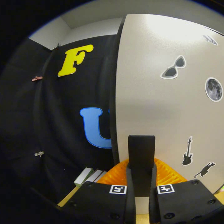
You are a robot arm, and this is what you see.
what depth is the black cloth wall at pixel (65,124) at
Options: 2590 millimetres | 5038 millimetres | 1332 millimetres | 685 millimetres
685 millimetres
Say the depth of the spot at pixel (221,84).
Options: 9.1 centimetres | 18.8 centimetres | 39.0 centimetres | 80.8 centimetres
9.1 centimetres
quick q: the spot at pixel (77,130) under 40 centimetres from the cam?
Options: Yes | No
No
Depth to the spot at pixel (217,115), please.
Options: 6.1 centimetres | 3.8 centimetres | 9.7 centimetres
9.7 centimetres
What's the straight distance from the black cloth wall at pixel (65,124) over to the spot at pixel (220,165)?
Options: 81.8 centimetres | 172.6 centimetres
81.8 centimetres
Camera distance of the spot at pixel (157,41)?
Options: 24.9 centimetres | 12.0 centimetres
12.0 centimetres
